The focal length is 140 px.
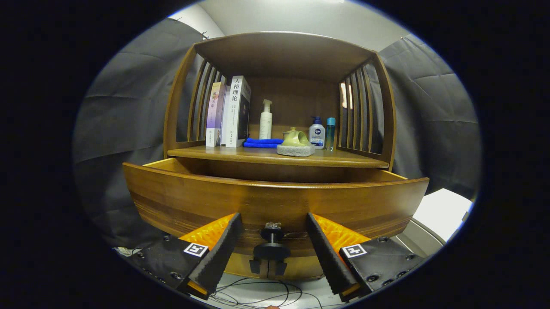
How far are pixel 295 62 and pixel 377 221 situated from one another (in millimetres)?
572

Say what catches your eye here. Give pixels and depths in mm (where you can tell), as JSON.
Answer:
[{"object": "countertop", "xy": [275, 157], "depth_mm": 267}, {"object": "white pump bottle", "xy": [265, 120], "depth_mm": 484}, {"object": "folded blue cloth", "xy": [262, 141], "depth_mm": 442}, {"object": "small dark knob", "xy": [271, 240]}]

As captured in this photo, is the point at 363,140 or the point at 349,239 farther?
the point at 363,140

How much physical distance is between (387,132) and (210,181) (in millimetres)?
360

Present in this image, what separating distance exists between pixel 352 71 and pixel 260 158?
0.515 metres

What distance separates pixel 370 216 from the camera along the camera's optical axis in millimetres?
145

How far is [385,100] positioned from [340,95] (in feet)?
1.113

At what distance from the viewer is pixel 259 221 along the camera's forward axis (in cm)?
14.4

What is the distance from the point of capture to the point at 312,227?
0.121m

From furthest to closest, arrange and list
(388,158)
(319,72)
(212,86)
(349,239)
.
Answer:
(319,72), (212,86), (388,158), (349,239)

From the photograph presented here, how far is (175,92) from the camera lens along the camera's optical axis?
0.238 m

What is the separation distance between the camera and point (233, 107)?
1.258 feet

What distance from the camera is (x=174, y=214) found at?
147 millimetres

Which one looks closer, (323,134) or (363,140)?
(363,140)

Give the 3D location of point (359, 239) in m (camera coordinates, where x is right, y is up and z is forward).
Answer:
(0.064, -0.072, 0.080)

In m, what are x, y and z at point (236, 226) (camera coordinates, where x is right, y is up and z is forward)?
(-0.043, -0.079, 0.126)

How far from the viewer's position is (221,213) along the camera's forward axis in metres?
0.144

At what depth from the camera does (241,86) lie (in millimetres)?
372
